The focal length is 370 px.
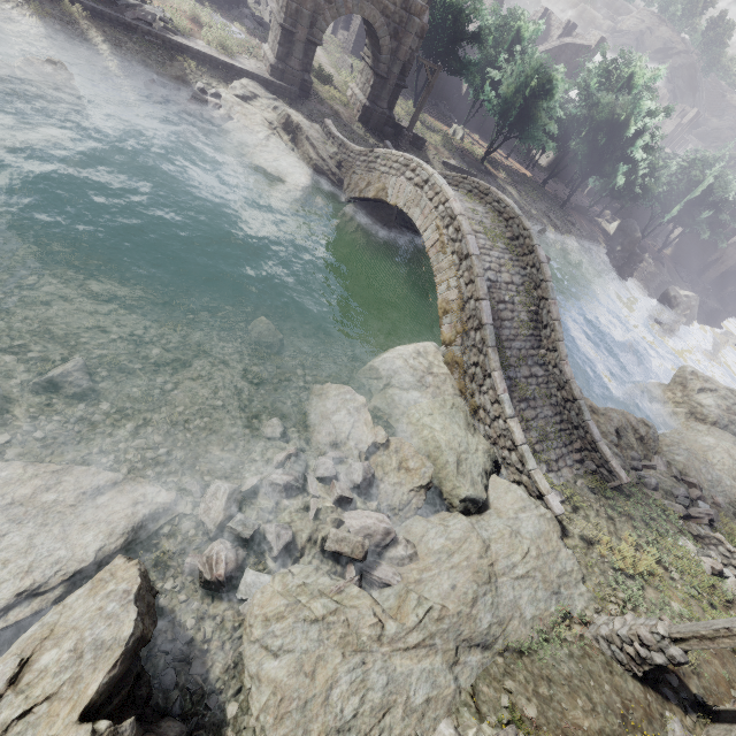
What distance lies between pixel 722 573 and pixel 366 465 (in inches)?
403

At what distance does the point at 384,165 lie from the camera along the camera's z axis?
14.8 metres

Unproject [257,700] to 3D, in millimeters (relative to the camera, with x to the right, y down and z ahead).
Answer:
(-1516, 4548, 5027)

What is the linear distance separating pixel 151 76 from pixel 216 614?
813 inches

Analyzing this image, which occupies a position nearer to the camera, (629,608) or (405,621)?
(405,621)

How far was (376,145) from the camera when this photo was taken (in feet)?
73.5

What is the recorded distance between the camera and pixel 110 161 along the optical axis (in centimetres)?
1340

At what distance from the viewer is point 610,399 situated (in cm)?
2125

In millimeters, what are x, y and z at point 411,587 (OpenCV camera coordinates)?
(828, 4204, 7062)

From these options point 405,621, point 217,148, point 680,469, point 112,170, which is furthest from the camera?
point 217,148

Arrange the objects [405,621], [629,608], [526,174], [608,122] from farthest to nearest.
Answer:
[526,174] > [608,122] > [629,608] > [405,621]

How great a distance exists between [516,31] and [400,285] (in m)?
31.3

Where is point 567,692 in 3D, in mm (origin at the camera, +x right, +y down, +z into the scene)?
(3408, 5549, 6285)

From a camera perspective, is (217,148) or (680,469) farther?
(217,148)

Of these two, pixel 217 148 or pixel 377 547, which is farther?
pixel 217 148

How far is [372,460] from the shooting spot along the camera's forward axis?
890cm

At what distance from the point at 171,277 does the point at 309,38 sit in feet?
54.2

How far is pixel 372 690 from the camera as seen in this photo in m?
5.49

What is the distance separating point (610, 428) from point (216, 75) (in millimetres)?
23761

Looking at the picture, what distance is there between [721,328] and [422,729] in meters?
74.3

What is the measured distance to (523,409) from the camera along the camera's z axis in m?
11.8

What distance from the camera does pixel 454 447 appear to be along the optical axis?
9547 mm

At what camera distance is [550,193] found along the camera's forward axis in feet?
133
